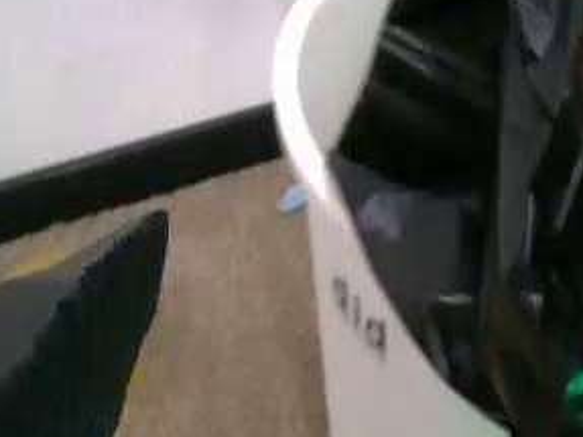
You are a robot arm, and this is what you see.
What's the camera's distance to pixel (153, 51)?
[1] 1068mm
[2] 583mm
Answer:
[2]
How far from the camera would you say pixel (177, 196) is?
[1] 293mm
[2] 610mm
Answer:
[2]
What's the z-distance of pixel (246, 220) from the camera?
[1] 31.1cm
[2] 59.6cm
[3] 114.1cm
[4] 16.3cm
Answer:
[2]
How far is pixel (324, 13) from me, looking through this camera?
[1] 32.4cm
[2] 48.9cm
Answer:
[1]
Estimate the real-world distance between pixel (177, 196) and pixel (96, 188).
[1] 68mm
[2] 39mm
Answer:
[1]
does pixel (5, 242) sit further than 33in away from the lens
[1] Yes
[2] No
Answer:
[2]
